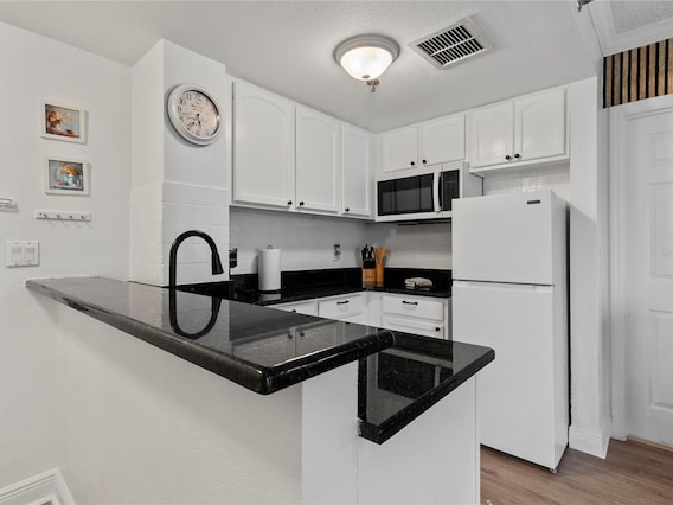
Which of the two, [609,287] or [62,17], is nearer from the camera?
[62,17]

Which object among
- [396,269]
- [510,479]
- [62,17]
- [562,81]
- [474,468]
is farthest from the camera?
[396,269]

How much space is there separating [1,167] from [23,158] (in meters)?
0.10

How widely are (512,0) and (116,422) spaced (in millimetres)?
2264

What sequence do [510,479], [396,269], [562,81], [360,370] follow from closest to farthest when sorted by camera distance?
[360,370], [510,479], [562,81], [396,269]

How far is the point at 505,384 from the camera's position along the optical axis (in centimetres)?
226

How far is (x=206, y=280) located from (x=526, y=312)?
1.82m

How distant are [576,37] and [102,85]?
2496mm

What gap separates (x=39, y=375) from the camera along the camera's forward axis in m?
1.82

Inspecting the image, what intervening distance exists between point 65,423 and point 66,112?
1538mm

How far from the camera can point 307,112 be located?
2.78 metres

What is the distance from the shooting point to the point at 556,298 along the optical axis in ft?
7.19

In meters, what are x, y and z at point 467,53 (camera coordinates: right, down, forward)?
(0.71, -1.08, 2.06)

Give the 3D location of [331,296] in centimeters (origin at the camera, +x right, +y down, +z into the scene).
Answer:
(-4, 33, 277)

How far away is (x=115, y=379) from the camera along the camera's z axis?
3.99 feet

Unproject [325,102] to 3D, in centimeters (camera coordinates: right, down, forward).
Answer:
(-8, -108, 272)

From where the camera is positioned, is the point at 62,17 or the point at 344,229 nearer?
the point at 62,17

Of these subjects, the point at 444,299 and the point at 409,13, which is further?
the point at 444,299

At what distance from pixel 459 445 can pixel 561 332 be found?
1631 mm

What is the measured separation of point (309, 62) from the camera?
6.99 feet

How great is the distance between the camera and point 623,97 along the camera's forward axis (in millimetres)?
2481

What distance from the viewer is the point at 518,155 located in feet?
8.63

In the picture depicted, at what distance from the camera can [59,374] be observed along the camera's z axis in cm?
183
